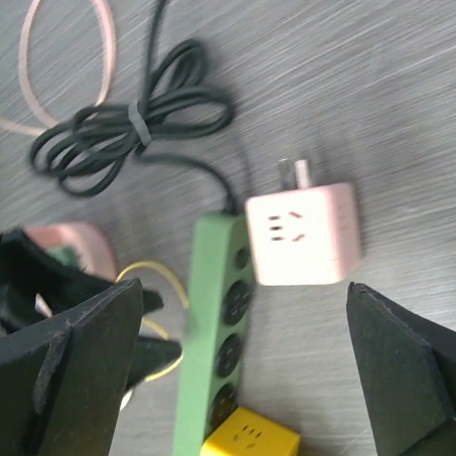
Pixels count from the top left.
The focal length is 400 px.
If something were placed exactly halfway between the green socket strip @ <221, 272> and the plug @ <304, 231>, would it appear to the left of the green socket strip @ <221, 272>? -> no
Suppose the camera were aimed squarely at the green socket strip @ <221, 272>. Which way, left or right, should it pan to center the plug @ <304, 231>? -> right
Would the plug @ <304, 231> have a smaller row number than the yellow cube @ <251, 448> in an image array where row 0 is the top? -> yes
